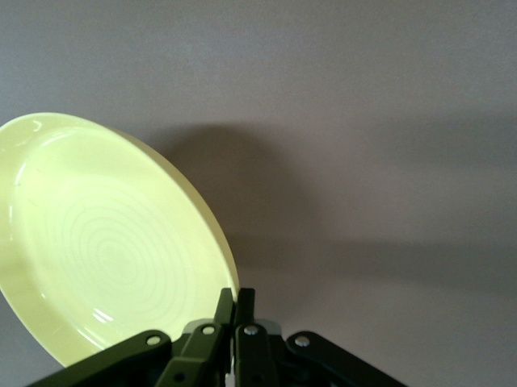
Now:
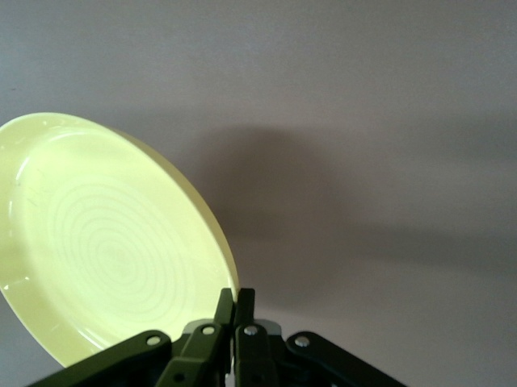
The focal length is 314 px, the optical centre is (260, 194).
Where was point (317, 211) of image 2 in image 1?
[288, 217]
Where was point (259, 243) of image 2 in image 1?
hidden
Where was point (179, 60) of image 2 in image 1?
[114, 43]
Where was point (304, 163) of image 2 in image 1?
[269, 159]
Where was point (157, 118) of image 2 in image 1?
[95, 116]
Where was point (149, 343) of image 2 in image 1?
on the gripper
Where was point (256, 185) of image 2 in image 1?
[214, 190]
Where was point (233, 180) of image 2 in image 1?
hidden
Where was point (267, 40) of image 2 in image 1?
[213, 12]
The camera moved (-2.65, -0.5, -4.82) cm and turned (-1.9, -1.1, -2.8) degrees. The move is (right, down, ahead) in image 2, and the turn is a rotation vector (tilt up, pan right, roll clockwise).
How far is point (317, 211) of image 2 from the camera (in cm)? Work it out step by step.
In image 1: (288, 217)
Lens distortion: small
Without the rotation = (288, 217) rotated by (1.9, 1.1, 2.8) degrees = (293, 208)
Disparity in x = 293 - 317 = -24 px
Pixels from centre = 293 - 260 = 33 px
Depth = (focal length · move right - pixels from centre · move ahead) / disparity = (314 · (-2.65) - 33 · (-4.82)) / (-24) = (-832.1 - (-159.06)) / (-24) = -673.04 / (-24) = 28.0 cm
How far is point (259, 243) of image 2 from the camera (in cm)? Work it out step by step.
In image 1: hidden, so can't triangulate
Estimated depth ≈ 31.0 cm
